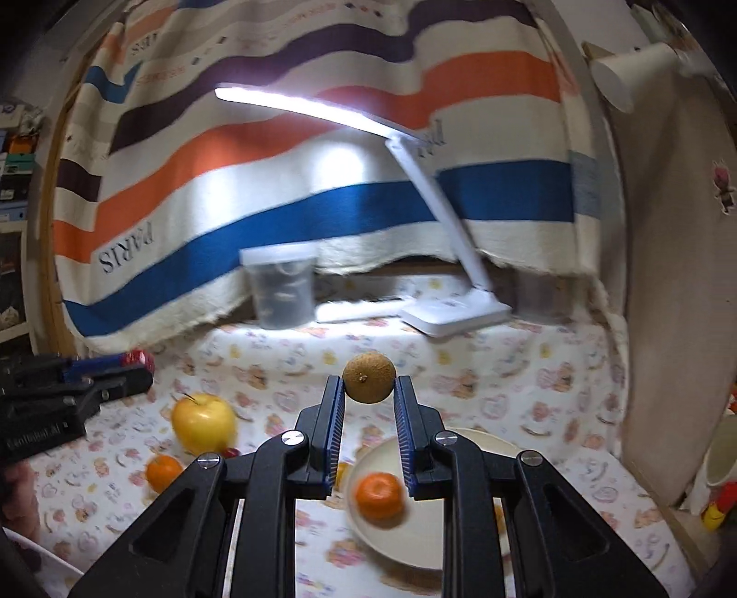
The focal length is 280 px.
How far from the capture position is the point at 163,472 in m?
0.203

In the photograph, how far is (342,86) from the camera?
28.5 centimetres

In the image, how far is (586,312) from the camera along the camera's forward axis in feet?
1.082

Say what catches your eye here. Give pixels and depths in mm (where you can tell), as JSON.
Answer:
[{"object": "brown kiwi", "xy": [369, 377], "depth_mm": 119}, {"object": "yellow apple", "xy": [204, 422], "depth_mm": 272}, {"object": "mug", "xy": [723, 465]}, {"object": "cream plate", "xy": [415, 538], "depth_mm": 184}]

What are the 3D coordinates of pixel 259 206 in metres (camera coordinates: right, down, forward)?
(-0.161, -0.154, 0.377)

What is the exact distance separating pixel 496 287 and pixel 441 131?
21.6cm

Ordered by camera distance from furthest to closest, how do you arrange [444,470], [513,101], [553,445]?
[553,445] → [513,101] → [444,470]

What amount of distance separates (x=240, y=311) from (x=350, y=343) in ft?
0.636

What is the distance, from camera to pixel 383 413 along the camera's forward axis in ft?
1.093

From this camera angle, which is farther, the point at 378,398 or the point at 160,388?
the point at 160,388

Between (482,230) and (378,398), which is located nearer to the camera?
(378,398)

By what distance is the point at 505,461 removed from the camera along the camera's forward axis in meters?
0.069

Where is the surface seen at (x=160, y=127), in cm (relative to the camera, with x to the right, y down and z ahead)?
(-32.1, -28.2, 27.6)

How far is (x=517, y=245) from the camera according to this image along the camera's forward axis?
0.868 ft

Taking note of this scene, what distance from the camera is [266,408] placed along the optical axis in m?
0.359

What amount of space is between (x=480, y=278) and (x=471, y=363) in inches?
4.32

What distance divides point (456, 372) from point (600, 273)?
0.271 m

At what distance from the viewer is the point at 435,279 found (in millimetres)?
418
